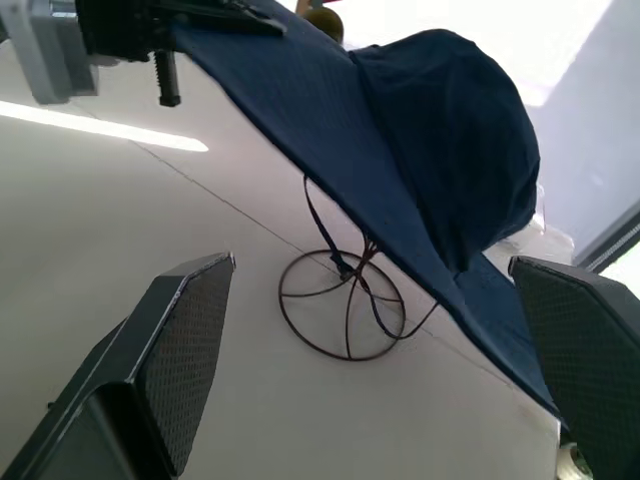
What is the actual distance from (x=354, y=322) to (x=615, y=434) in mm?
378

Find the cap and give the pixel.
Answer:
(441,139)

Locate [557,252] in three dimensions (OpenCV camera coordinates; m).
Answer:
(0.417, 0.021, 0.693)

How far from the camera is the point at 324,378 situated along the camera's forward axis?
0.386 meters

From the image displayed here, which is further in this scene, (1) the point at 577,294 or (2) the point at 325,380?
(2) the point at 325,380

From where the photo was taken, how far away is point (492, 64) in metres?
0.262

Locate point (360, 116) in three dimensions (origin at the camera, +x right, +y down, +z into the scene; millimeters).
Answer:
(28, -87, 278)

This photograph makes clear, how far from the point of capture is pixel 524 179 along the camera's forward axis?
0.260m

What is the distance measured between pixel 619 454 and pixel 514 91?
247 millimetres

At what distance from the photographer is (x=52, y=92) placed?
0.721 ft

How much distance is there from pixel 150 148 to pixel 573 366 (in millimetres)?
553

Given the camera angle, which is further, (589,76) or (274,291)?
(589,76)

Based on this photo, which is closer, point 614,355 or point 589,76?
point 614,355

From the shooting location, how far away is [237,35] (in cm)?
25.0

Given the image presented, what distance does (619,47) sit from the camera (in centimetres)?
80.3

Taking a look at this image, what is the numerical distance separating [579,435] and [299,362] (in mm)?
332

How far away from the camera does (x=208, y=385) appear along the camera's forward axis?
0.087 m

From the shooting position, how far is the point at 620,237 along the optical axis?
3.374ft
